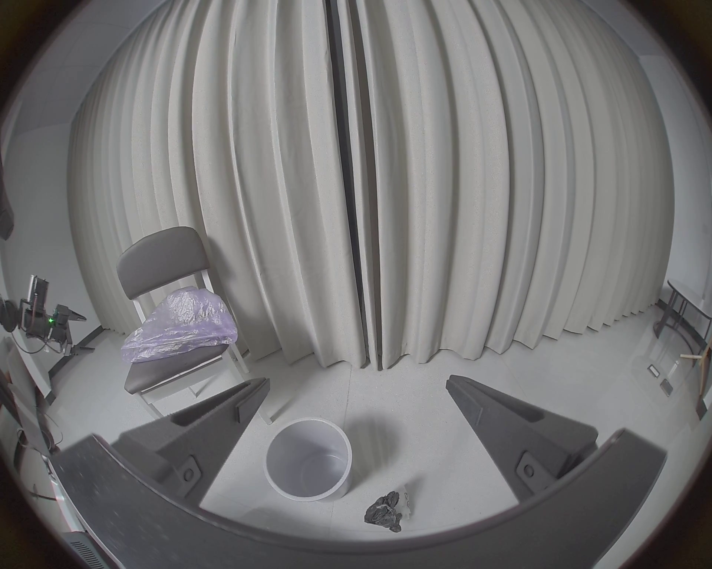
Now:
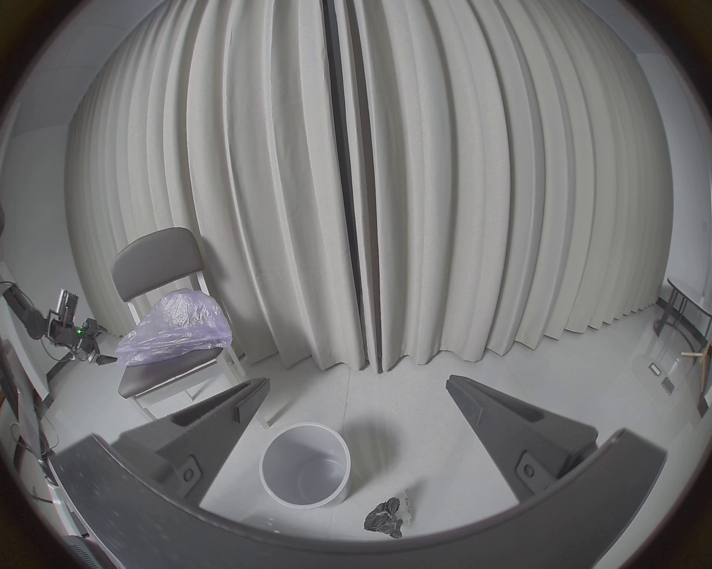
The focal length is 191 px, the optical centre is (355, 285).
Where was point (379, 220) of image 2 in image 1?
[381, 221]
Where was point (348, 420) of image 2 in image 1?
[349, 416]
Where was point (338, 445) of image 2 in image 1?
[339, 440]
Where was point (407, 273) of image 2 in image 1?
[408, 273]
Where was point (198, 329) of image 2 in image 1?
[204, 326]
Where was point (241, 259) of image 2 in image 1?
[245, 258]
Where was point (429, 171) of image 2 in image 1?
[431, 173]
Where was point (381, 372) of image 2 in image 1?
[381, 370]
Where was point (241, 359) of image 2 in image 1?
[245, 356]
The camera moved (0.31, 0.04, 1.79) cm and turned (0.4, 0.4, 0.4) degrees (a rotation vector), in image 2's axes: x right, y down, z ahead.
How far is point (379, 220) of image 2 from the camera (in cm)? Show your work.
In image 1: (381, 221)
Lens distortion: small
Corrected for the turn = (381, 221) rotated by (-0.4, -0.4, -0.4) degrees = (379, 222)
Parallax in y = 222 - 220 = 2 px, too small to triangulate
Estimated depth ≈ 60.2 cm
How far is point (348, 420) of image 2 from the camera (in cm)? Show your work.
In image 1: (349, 416)
Lens distortion: too large to triangulate
Estimated depth ≈ 66.1 cm
